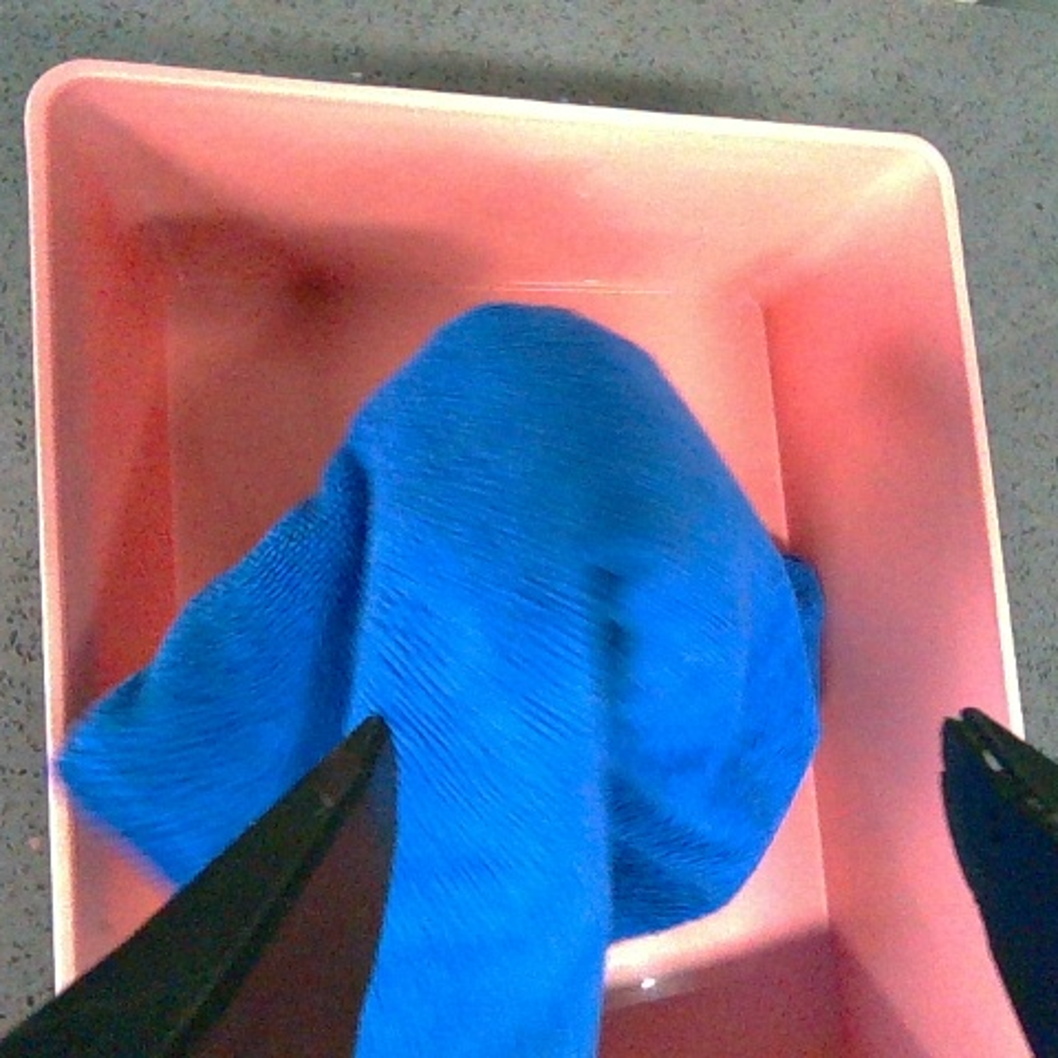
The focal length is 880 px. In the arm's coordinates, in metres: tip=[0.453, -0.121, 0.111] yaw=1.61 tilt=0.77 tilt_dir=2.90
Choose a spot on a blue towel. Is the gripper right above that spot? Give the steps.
Blue towel: pixel (558, 640)
Spot straight below the gripper: (499, 728)
Offset right in the image ≈ 0.012 m
Offset up in the image ≈ 0.019 m
Image right, in the arm's axes = (cos(yaw), sin(yaw)) = (cos(1.61), sin(1.61)) = (-0.039, 0.999)
Image up, in the arm's axes = (-sin(yaw), cos(yaw)) = (-0.999, -0.039)
Move = offset right * image right + offset up * image up = 0.012 * (-0.039, 0.999) + 0.019 * (-0.999, -0.039) = (-0.019, 0.011) m
Target = tip + move = (0.453, -0.121) + (-0.019, 0.011) = (0.434, -0.110) m
Length of the move = sqrt((-0.019)^2 + 0.011^2) = 0.022 m
Lined up (within 0.02 m)? 0.022 >= 0.02, so no
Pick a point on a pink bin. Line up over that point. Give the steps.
Pink bin: pixel (470, 179)
Spot straight below the gripper: (499, 728)
Offset right in the image ≈ -0.007 m
Offset up in the image ≈ 0.153 m
Image right, in the arm's axes = (cos(yaw), sin(yaw)) = (cos(1.61), sin(1.61)) = (-0.039, 0.999)
Image up, in the arm's axes = (-sin(yaw), cos(yaw)) = (-0.999, -0.039)
Move = offset right * image right + offset up * image up = -0.007 * (-0.039, 0.999) + 0.153 * (-0.999, -0.039) = (-0.153, -0.013) m
Target = tip + move = (0.453, -0.121) + (-0.153, -0.013) = (0.300, -0.134) m
Length of the move = sqrt((-0.153)^2 + (-0.013)^2) = 0.154 m
Already lined up (within 0.02 m)? 0.154 >= 0.02, so no
